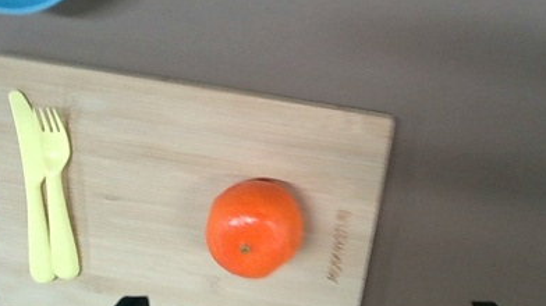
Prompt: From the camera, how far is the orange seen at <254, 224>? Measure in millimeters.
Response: 396 millimeters

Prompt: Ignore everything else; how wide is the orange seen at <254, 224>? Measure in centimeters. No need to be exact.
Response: 7 centimeters

